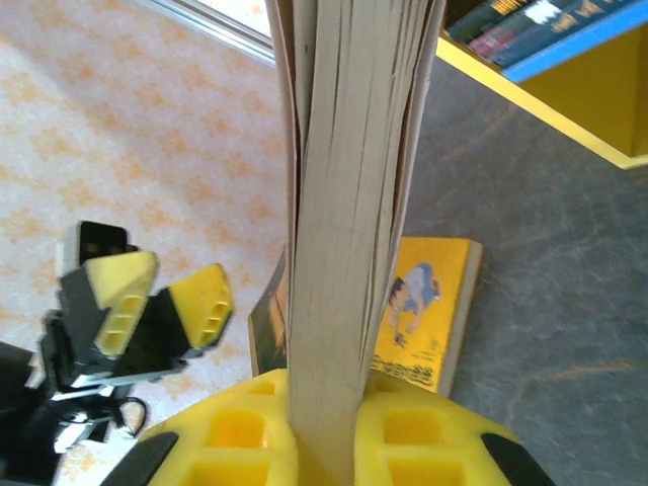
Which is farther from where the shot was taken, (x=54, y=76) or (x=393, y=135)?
(x=54, y=76)

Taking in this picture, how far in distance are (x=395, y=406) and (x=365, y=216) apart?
35 mm

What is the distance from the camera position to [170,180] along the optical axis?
2.421 feet

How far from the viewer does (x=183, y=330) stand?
0.298 meters

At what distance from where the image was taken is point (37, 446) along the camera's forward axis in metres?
0.299

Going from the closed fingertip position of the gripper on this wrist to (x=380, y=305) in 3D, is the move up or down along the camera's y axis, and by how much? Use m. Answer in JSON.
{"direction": "up", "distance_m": 0.024}

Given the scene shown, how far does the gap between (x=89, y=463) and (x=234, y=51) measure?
2.629 feet

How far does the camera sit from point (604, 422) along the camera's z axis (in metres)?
0.252

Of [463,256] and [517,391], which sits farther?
[463,256]

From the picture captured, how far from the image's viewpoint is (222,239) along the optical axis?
775 mm

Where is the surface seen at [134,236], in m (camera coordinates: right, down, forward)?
(-0.347, -0.006, 0.704)

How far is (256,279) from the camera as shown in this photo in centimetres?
80.1

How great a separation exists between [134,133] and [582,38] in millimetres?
718

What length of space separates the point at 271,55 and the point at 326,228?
33.60 inches

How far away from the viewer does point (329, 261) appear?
6.6 centimetres

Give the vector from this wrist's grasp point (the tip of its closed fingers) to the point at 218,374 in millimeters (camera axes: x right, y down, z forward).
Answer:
(-212, 223, 664)

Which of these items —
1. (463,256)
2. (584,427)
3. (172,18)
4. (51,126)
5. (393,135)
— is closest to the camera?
(393,135)

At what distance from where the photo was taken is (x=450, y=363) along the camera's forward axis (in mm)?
367

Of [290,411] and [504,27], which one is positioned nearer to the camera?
[290,411]

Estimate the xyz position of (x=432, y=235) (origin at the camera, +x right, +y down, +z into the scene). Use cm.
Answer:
(11.9, -0.5, 44.8)

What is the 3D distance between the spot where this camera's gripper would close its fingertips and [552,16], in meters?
0.183

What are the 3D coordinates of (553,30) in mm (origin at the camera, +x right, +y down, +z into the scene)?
(103, -96, 179)

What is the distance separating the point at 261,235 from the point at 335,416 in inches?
29.67

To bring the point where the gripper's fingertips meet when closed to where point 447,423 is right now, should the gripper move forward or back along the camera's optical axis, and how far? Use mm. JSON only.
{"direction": "back", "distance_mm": 25}

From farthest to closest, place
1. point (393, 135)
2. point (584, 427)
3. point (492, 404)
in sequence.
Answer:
point (492, 404) → point (584, 427) → point (393, 135)

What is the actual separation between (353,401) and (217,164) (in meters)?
0.763

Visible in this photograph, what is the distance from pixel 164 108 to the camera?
740 mm
